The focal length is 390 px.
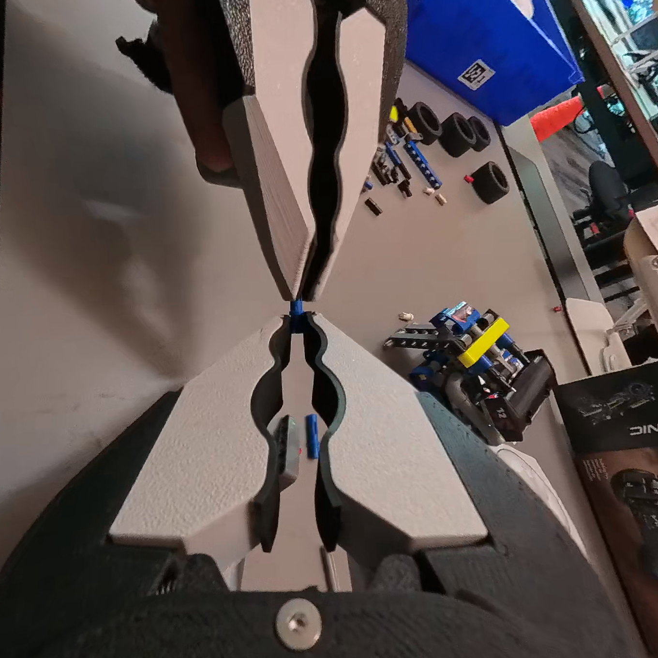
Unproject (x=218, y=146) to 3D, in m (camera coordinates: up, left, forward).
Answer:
(0.066, 0.041, 0.144)

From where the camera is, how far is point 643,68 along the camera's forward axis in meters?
1.918

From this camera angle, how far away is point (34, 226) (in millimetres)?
161

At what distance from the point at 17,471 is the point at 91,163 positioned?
0.147m

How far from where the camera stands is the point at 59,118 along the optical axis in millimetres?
187

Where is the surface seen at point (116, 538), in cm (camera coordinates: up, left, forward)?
(-3.4, 3.5, 5.9)

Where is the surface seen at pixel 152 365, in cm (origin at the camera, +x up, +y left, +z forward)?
(-1.7, 8.2, 17.2)

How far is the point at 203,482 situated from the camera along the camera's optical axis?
0.069 metres

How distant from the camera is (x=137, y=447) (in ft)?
0.244

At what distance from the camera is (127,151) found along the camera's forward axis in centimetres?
20.4

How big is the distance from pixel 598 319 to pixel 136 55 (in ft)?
2.080

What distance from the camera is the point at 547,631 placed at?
0.053 metres

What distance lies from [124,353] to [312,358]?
9.5cm

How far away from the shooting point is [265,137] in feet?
0.387

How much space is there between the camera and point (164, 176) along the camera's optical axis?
0.703 ft
